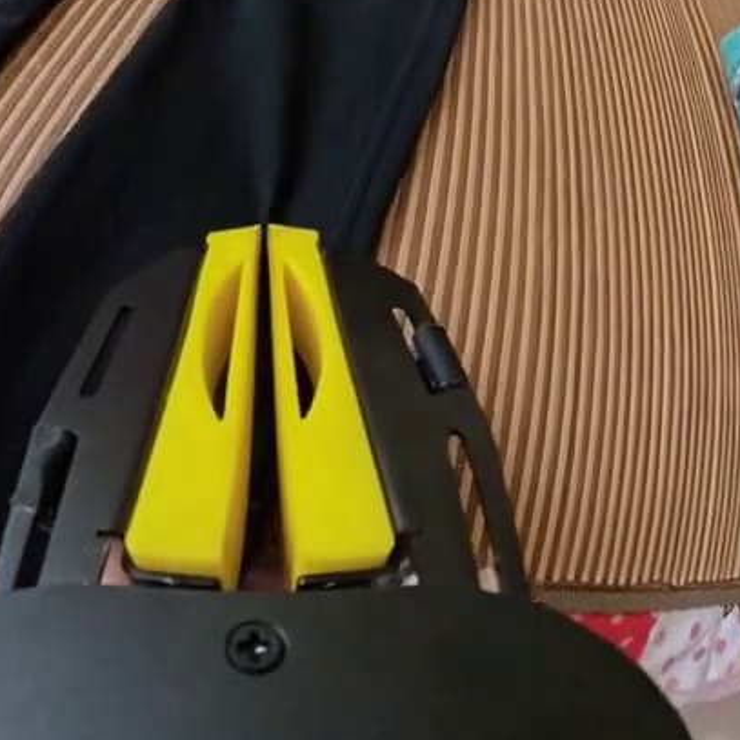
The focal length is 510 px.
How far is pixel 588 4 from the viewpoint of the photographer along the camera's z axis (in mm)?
261

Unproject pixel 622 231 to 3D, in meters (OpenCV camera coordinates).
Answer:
(0.123, -0.059, 0.227)

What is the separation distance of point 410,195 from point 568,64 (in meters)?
0.143

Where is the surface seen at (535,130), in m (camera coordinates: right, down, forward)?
(0.082, -0.106, 0.218)

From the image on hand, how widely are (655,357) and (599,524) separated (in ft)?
0.258

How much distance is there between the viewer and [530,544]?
0.615 ft

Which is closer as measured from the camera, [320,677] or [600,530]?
[320,677]

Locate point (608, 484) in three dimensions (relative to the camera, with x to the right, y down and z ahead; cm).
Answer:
(9.8, 4.9, 20.4)

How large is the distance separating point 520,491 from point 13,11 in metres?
0.276

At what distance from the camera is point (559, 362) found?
0.660 feet

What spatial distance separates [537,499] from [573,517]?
0.067ft

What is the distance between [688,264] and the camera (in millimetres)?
243

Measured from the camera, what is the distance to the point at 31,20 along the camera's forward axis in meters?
0.142

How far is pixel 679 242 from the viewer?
0.796ft

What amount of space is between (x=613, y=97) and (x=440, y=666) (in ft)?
0.963

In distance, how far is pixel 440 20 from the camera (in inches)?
8.13

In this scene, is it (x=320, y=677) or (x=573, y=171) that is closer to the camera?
(x=320, y=677)

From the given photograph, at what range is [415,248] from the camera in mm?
185

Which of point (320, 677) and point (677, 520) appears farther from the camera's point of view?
point (677, 520)

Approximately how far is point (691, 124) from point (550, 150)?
14.4 cm

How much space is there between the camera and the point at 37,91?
141 mm
